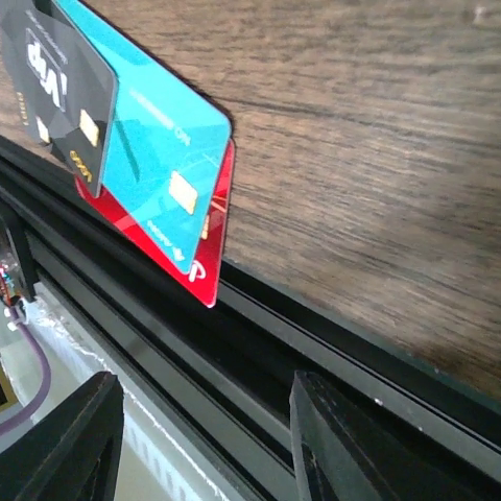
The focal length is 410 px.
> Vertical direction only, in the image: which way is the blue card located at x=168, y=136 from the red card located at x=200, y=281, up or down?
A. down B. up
B.
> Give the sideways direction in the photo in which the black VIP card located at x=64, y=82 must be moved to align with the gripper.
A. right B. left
A.
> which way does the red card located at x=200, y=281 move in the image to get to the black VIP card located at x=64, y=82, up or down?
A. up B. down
A.
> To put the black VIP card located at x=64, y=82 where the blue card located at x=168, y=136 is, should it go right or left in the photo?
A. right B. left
A.
